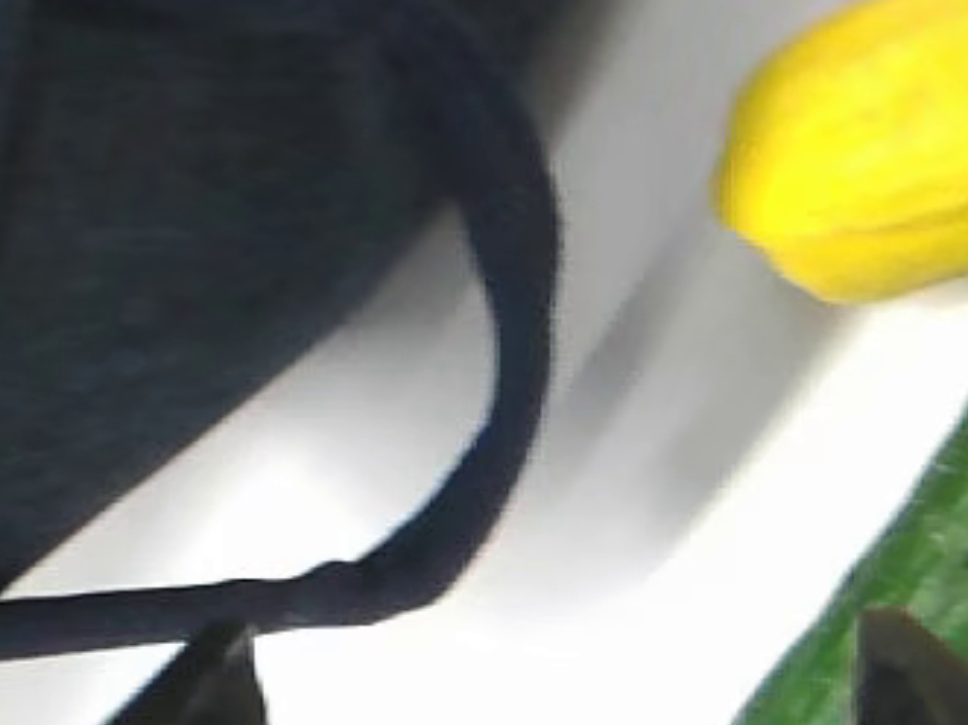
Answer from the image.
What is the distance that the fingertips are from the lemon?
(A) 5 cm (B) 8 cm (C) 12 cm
(C) 12 cm
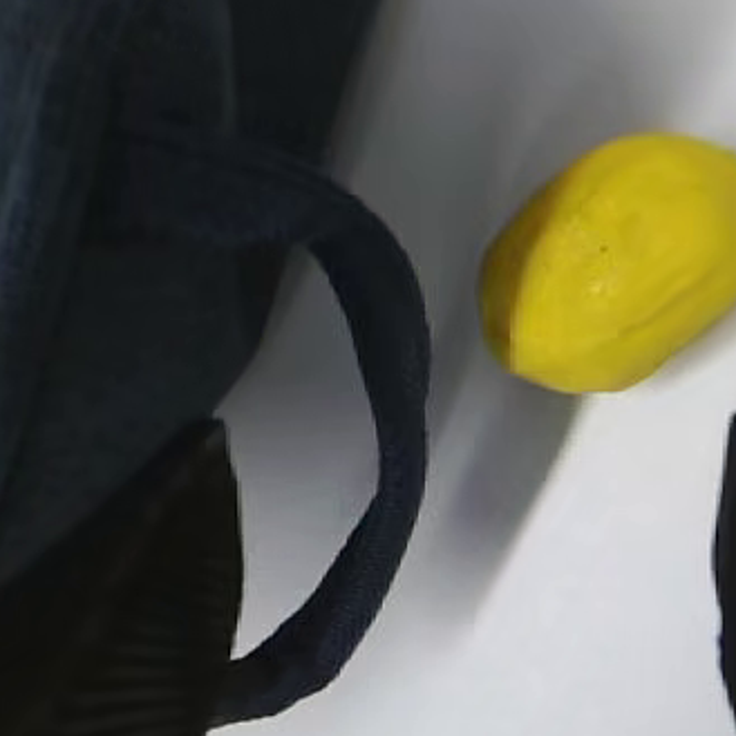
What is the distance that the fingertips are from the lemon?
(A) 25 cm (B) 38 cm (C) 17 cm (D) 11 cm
(D) 11 cm
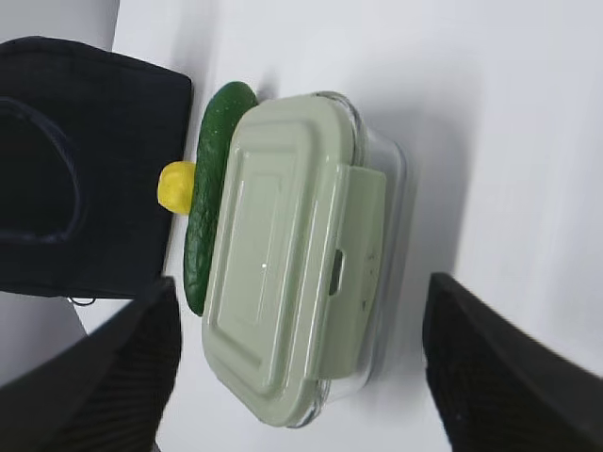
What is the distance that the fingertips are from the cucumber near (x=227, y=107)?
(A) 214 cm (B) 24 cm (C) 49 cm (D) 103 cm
(B) 24 cm
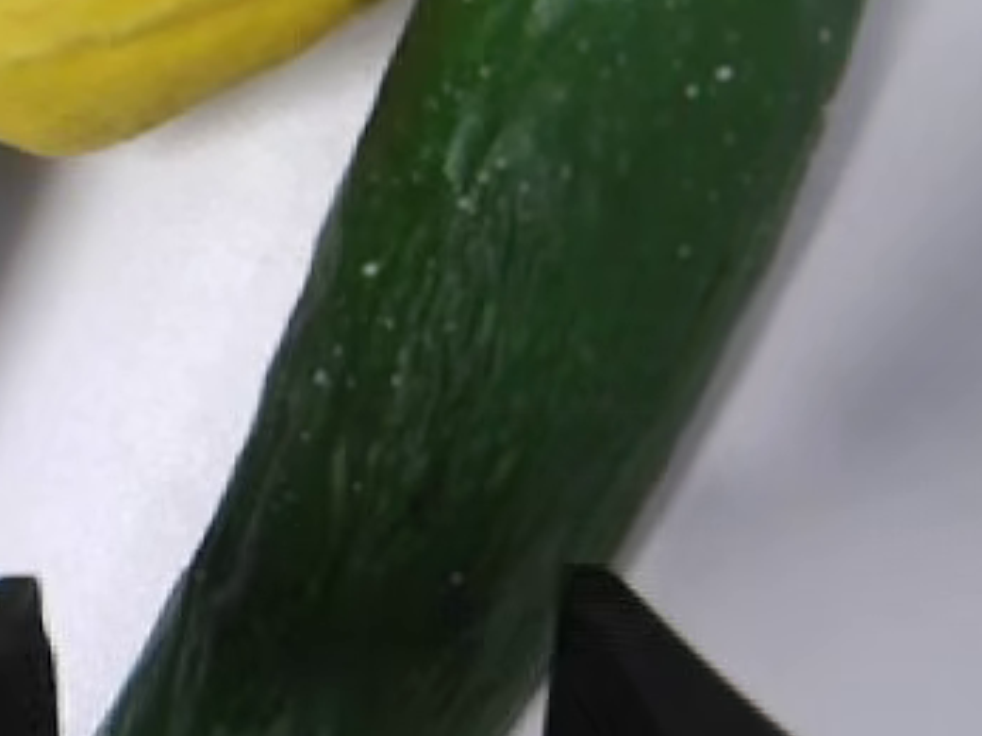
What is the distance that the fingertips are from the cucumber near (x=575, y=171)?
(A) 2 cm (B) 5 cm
(B) 5 cm
